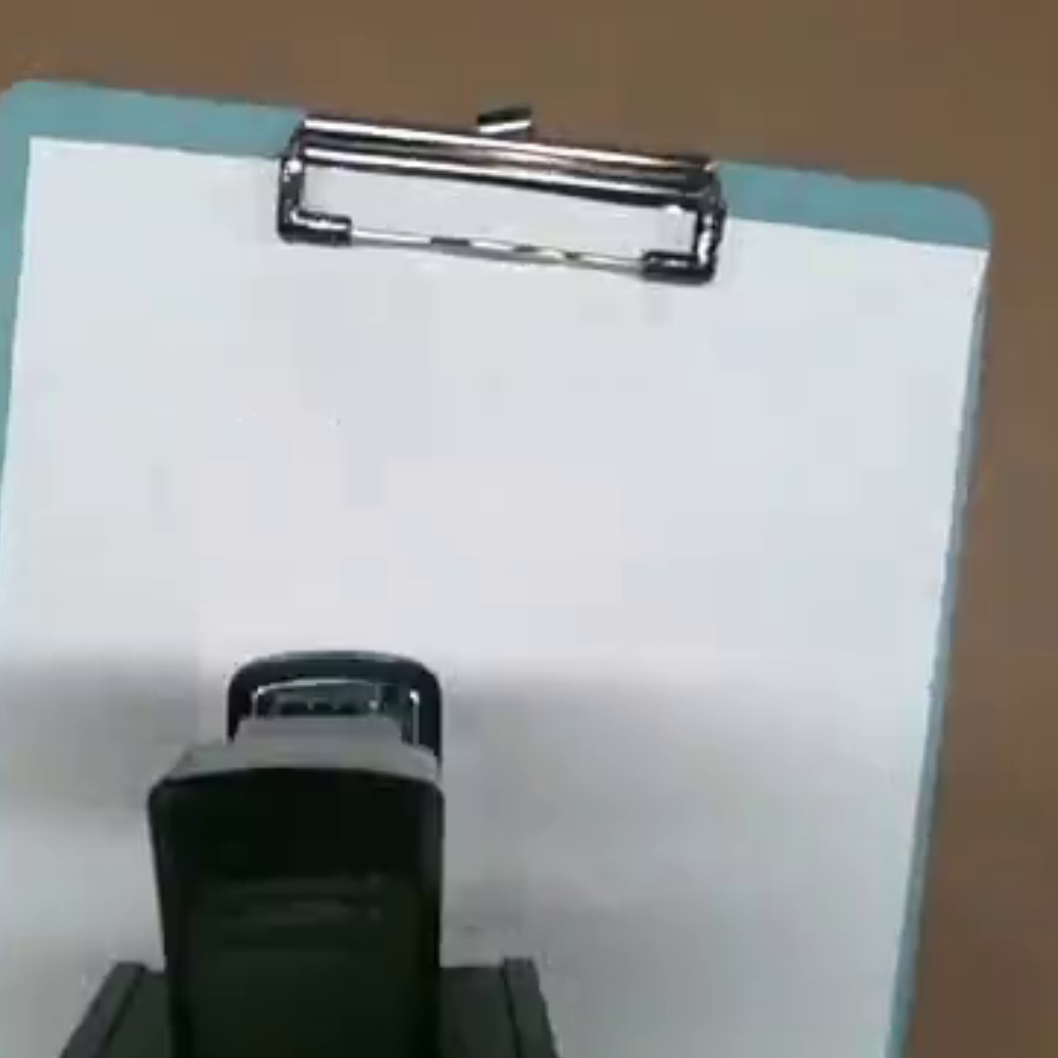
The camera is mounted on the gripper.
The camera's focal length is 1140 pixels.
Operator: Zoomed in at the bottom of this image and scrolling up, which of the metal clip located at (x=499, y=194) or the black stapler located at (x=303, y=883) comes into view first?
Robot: the black stapler
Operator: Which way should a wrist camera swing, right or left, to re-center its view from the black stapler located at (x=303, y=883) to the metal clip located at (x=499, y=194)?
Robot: right
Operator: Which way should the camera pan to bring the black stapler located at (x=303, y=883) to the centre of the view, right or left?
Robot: left
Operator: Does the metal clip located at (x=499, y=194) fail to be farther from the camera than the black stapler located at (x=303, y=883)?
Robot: no
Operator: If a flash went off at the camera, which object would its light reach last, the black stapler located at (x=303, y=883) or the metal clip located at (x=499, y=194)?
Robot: the metal clip
